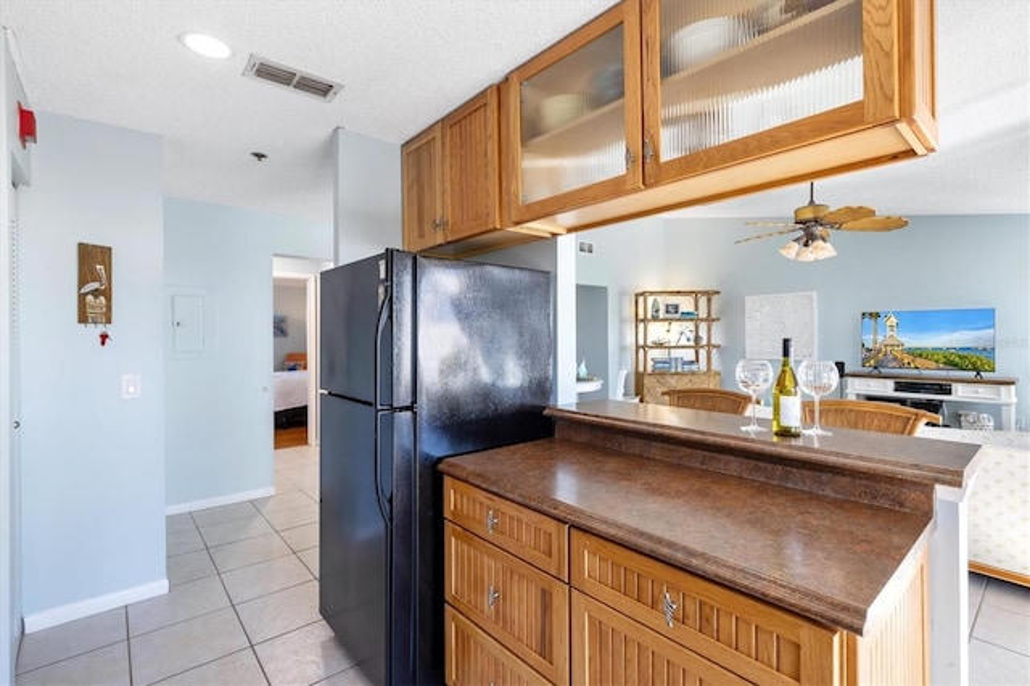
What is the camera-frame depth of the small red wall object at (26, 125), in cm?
203.5
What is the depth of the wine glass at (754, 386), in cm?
175.5
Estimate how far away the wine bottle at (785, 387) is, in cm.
160.9
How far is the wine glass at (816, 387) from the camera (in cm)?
161.5
